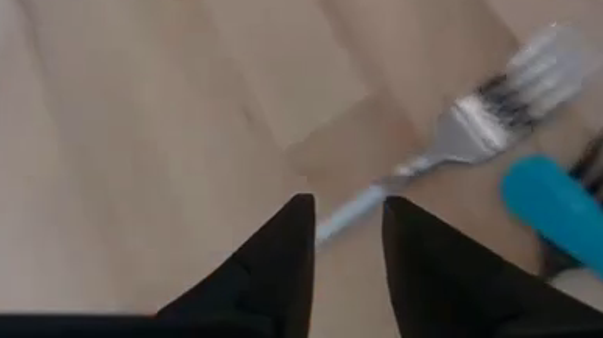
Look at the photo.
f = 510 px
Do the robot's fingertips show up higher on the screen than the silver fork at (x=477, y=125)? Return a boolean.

False

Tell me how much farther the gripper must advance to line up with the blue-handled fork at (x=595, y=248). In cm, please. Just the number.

3.2

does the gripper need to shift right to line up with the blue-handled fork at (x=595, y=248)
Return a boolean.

True

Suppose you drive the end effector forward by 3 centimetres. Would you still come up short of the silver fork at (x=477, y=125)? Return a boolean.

True

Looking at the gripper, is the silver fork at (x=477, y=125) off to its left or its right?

right

